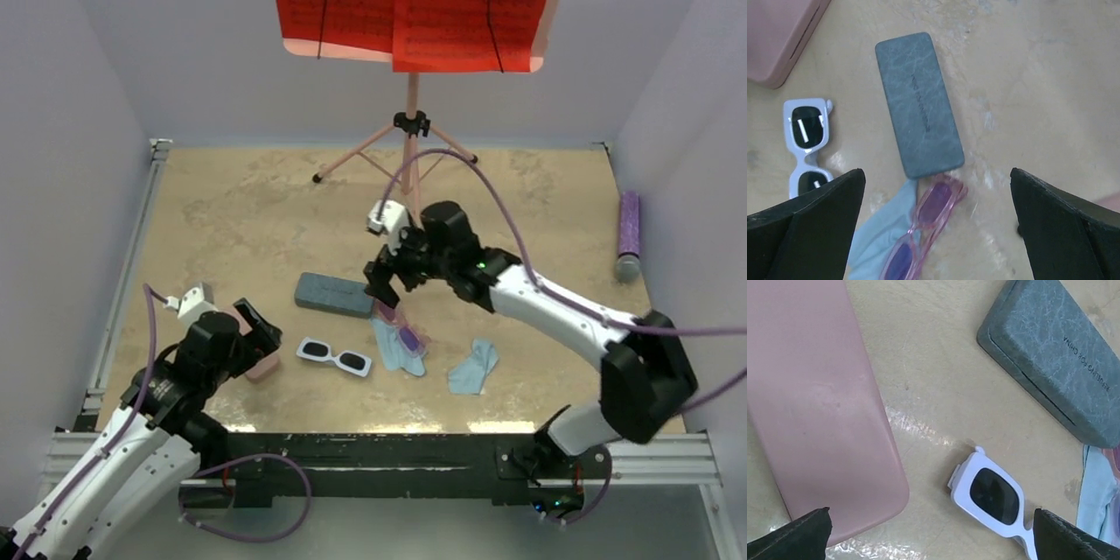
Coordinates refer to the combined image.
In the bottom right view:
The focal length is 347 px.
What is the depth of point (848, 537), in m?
0.20
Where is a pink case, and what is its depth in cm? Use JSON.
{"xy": [798, 383], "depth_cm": 17.8}
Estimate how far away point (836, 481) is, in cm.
19.3
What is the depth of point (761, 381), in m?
0.17
